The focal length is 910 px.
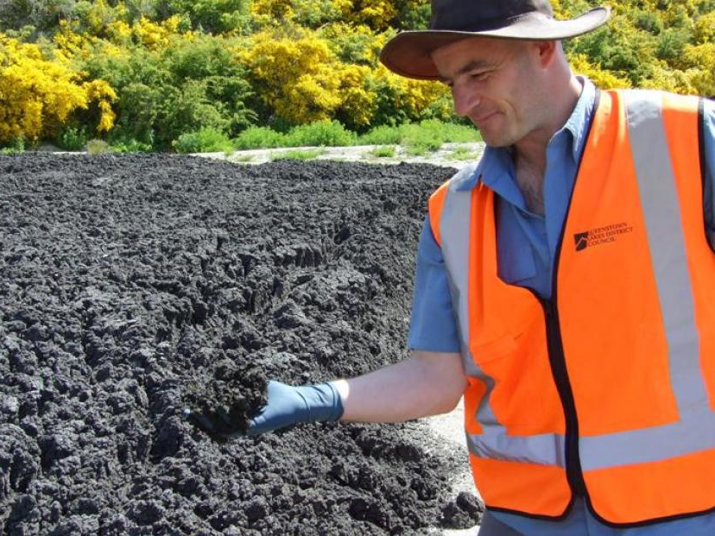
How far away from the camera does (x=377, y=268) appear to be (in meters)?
6.46

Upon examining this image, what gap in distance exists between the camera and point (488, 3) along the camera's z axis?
199 centimetres

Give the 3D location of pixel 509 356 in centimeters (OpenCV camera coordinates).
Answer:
(34, 19, 201)

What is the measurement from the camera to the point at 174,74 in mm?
16276

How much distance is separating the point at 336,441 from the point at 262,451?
1.73ft

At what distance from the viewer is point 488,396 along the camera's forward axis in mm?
2105

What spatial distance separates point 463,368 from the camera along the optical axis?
7.23 feet

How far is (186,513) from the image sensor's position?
3.29m

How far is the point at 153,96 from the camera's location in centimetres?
1498

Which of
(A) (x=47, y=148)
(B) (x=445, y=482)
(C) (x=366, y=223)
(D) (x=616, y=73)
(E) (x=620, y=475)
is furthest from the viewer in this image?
(D) (x=616, y=73)

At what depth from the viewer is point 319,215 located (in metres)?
7.30

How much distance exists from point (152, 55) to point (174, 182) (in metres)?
8.67

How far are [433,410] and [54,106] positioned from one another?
43.9ft

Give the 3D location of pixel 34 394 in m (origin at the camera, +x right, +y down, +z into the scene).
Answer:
(-1.32, 0.52, 3.70)

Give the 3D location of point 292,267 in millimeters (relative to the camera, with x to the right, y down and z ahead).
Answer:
(-438, -6, 6121)

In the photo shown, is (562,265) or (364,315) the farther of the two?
(364,315)

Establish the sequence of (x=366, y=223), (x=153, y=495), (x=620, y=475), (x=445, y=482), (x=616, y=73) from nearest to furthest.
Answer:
(x=620, y=475) < (x=153, y=495) < (x=445, y=482) < (x=366, y=223) < (x=616, y=73)

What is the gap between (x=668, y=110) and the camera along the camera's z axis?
1.92 m

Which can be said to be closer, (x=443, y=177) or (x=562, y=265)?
(x=562, y=265)

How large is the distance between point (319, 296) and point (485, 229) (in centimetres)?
356

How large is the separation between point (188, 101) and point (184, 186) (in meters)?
7.09

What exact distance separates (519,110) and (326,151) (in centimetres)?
1187

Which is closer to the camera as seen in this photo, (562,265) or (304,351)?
(562,265)
